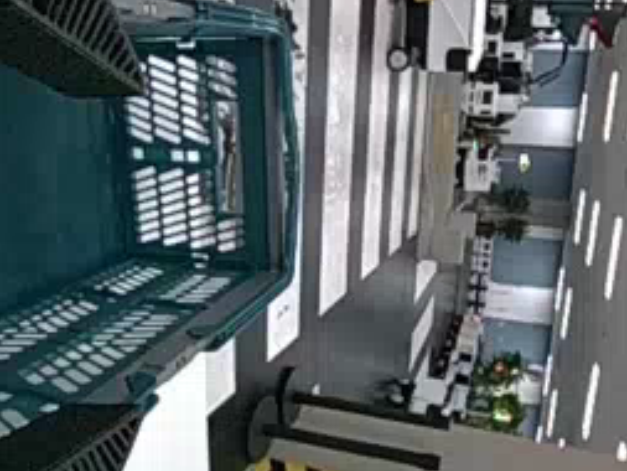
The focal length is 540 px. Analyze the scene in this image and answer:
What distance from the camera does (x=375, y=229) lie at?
4.458m

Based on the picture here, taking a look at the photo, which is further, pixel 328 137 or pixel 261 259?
pixel 328 137

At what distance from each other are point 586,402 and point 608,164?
4017 mm

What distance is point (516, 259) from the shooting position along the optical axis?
13391mm

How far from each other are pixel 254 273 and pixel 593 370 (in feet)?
29.404

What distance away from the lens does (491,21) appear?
8.122m

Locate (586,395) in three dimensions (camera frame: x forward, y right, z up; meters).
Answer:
(8.331, 4.403, -2.586)

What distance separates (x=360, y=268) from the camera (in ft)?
13.585

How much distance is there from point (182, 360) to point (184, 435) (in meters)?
0.334

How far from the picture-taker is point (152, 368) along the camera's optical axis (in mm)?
296

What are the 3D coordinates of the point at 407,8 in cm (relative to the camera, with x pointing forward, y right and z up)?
(424.1, 74.7, 179.0)

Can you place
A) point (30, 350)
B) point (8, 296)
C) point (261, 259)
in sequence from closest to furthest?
point (30, 350), point (8, 296), point (261, 259)

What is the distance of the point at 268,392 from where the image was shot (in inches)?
107.12

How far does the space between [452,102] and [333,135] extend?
4.715 m

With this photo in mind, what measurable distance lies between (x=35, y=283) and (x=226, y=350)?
192.7 centimetres

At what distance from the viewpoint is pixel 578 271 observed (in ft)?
35.346

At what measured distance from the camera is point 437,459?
2.299 m

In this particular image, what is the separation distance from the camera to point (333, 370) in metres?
3.739

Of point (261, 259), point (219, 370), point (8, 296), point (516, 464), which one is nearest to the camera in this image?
point (8, 296)

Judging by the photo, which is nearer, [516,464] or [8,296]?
[8,296]

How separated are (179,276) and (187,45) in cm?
17.9

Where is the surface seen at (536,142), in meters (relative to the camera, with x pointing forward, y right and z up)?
(12.848, 5.444, 2.269)

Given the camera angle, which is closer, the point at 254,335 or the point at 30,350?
the point at 30,350
